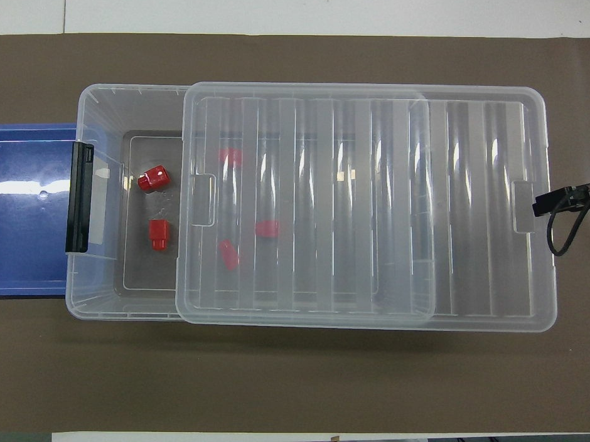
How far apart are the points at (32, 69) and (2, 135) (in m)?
0.153
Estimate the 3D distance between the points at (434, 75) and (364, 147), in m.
0.330
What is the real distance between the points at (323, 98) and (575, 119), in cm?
57.5
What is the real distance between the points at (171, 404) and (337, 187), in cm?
51.3
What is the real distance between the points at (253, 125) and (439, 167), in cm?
30.4
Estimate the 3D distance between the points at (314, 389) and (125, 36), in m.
0.802
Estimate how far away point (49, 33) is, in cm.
89.6
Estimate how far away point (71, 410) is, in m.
0.812
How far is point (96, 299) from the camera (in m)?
0.818
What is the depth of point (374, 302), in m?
0.658
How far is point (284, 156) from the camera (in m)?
0.696
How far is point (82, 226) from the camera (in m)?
0.687
